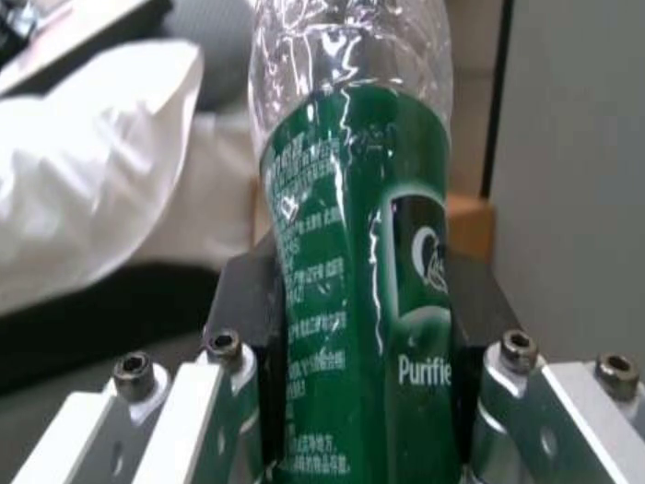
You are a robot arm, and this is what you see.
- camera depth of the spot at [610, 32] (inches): 27.1
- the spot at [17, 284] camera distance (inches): 25.4
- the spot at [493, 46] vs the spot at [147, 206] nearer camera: spot at [147, 206]
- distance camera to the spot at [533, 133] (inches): 31.4
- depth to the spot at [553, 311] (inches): 31.9
